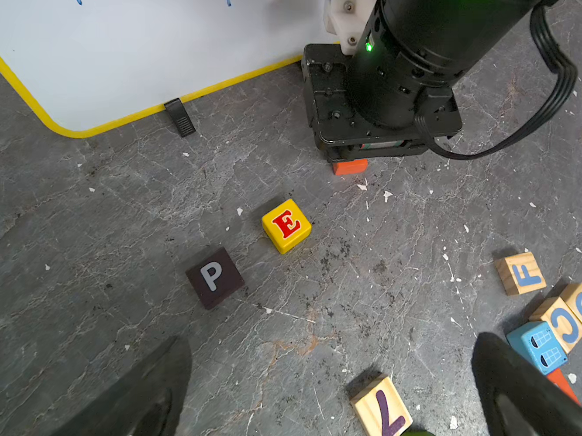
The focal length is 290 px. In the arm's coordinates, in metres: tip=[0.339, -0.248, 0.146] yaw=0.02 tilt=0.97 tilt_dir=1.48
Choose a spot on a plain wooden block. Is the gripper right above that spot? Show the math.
Plain wooden block: pixel (520, 273)
Where the gripper would land: (302, 355)
Offset right in the image ≈ 0.183 m
Offset up in the image ≈ 0.057 m
Image right, in the arm's axes = (cos(yaw), sin(yaw)) = (cos(0.02), sin(0.02)) = (1.000, 0.020)
Image up, in the arm's axes = (-sin(yaw), cos(yaw)) = (-0.020, 1.000)
Move = offset right × image right + offset up × image up = 0.183 × (1.000, 0.020) + 0.057 × (-0.020, 1.000) = (0.182, 0.061) m
Goal = tip + move = (0.339, -0.248) + (0.182, 0.061) = (0.521, -0.187) m
Distance to move = √(0.182² + 0.061²) = 0.192 m
Lined up (within 0.02 m)? 0.192 ≥ 0.02, so no
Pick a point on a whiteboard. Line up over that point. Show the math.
Whiteboard: pixel (110, 42)
Where the gripper would land: (302, 355)
Offset right in the image ≈ -0.150 m
Offset up in the image ≈ 0.184 m
Image right, in the arm's axes = (cos(yaw), sin(yaw)) = (cos(0.02), sin(0.02)) = (1.000, 0.020)
Image up, in the arm's axes = (-sin(yaw), cos(yaw)) = (-0.020, 1.000)
Move = offset right × image right + offset up × image up = -0.150 × (1.000, 0.020) + 0.184 × (-0.020, 1.000) = (-0.154, 0.181) m
Goal = tip + move = (0.339, -0.248) + (-0.154, 0.181) = (0.185, -0.067) m
Distance to move = √((-0.154)² + 0.181²) = 0.238 m
Lined up already (within 0.02 m)? 0.238 ≥ 0.02, so no
